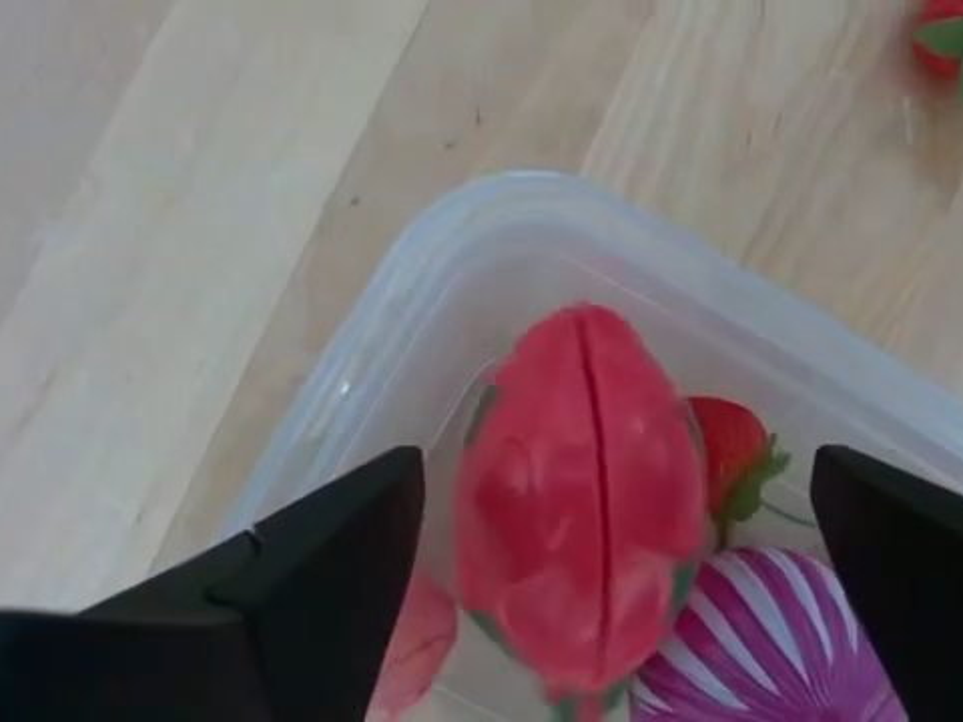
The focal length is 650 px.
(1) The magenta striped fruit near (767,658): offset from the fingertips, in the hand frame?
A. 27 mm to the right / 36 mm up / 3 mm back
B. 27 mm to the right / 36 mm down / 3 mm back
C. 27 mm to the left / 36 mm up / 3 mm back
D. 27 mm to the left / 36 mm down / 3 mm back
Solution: B. 27 mm to the right / 36 mm down / 3 mm back
